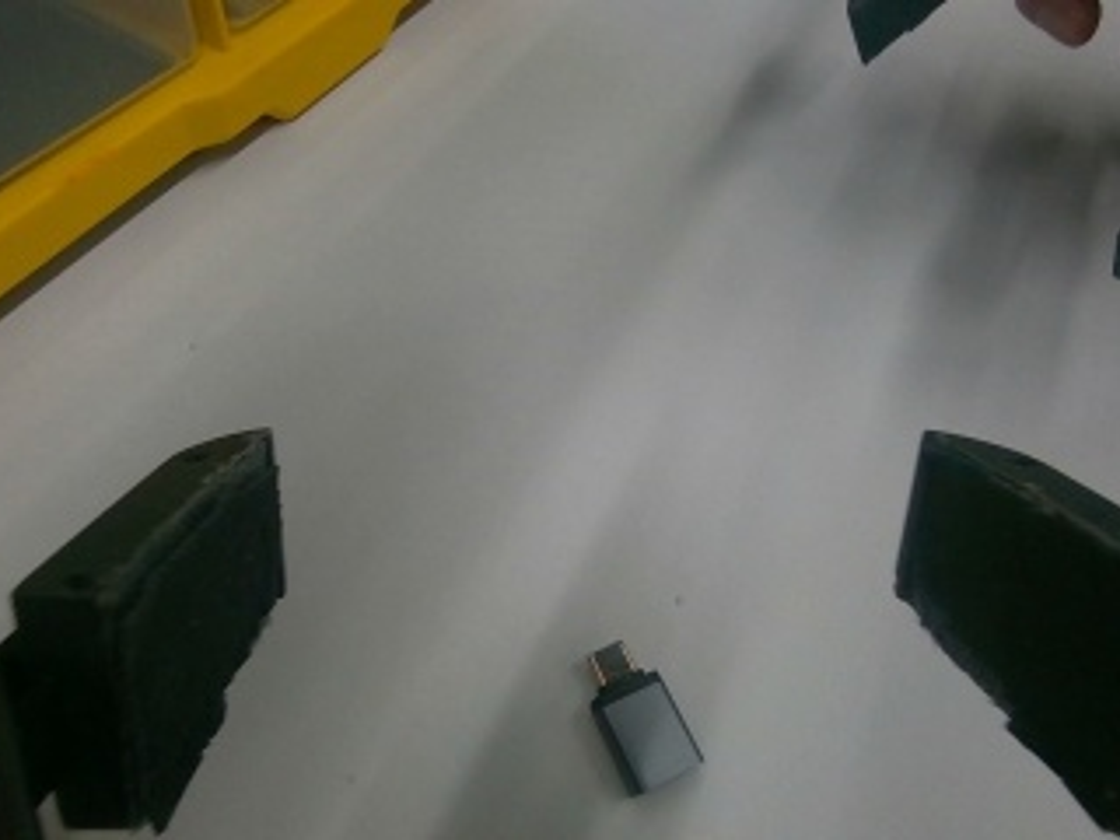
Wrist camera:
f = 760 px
> Distance of the small dark adapter from the lens?
about 14.1 centimetres
> Width of the small dark adapter please.
about 1.4 centimetres
